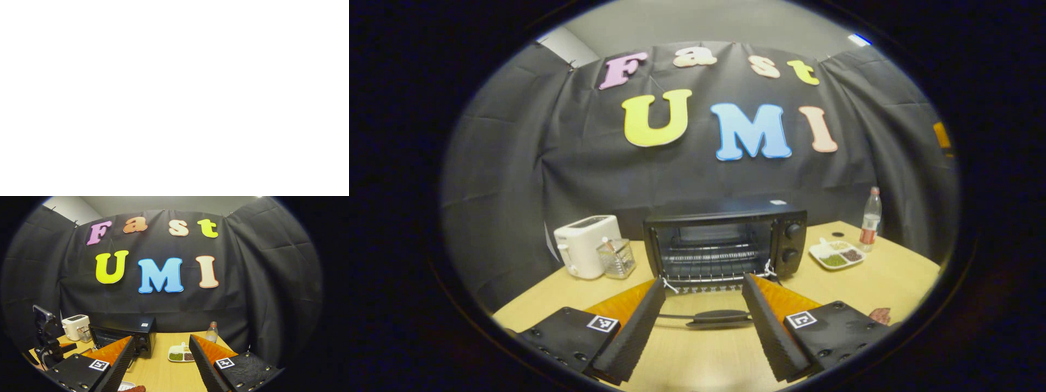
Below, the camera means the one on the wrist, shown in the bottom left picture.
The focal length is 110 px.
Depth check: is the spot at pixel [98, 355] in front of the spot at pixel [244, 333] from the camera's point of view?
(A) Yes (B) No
A
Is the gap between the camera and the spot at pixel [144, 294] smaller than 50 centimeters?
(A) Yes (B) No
B
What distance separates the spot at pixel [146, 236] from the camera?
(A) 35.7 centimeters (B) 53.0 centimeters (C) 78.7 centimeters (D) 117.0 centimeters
C
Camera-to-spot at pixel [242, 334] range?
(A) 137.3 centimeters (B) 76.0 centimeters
B
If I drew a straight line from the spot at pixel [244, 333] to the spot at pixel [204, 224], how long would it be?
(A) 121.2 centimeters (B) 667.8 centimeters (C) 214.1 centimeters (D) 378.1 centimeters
A
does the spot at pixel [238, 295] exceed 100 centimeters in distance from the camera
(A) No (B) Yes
A
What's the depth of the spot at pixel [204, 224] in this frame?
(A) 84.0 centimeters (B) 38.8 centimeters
A
